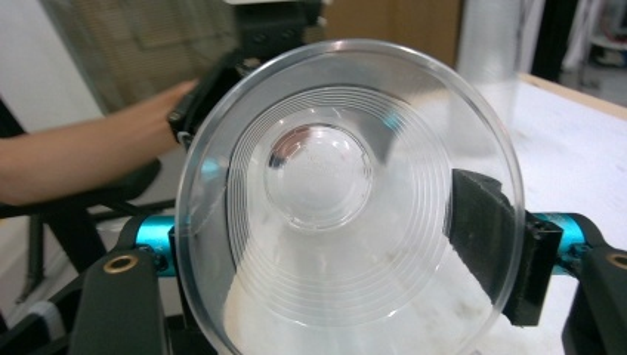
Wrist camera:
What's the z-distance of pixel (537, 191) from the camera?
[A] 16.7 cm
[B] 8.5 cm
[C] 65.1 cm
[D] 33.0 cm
[D] 33.0 cm

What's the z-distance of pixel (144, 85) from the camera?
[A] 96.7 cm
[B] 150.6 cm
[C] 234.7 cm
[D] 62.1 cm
[C] 234.7 cm

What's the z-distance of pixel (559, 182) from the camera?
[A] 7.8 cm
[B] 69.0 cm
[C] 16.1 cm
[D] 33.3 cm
[D] 33.3 cm

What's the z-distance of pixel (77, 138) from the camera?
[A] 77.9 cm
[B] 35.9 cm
[B] 35.9 cm

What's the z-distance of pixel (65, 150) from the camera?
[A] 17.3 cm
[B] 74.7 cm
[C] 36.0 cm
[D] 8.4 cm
[C] 36.0 cm

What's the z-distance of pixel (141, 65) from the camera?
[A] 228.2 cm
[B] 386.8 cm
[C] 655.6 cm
[A] 228.2 cm

